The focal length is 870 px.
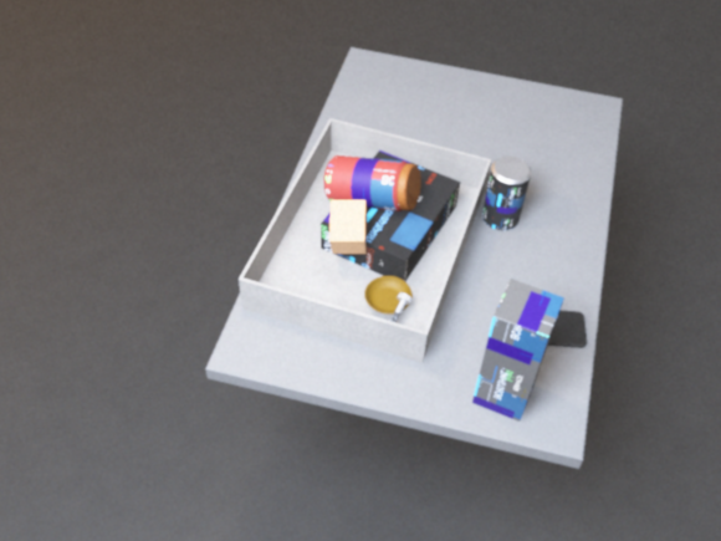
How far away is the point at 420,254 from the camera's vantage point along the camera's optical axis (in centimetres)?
144.6

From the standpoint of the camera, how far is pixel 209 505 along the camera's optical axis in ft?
6.27

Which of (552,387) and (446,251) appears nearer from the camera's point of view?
(552,387)

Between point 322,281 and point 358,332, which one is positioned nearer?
point 358,332

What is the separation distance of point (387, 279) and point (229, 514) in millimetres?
781

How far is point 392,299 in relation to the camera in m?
1.40

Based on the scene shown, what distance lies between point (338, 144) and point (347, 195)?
0.702 ft

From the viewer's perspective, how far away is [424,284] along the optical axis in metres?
1.43

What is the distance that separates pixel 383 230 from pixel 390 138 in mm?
221

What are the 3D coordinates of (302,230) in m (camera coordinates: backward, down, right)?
(-1.496, -0.068, -0.099)

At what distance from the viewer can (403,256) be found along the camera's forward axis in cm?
138.2

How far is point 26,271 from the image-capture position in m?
2.32

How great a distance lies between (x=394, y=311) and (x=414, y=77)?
60.9cm

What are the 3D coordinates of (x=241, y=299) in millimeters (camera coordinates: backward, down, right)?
(-1369, 45, -186)

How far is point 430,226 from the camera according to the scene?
4.700 feet

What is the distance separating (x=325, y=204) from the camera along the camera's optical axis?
153.7 centimetres
